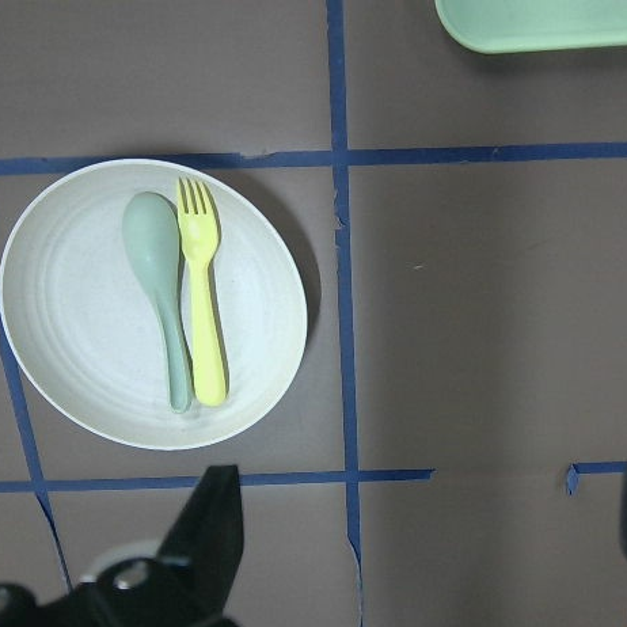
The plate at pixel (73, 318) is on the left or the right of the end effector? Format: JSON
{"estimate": "left"}
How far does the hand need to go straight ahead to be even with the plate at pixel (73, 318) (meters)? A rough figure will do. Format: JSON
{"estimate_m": 0.27}
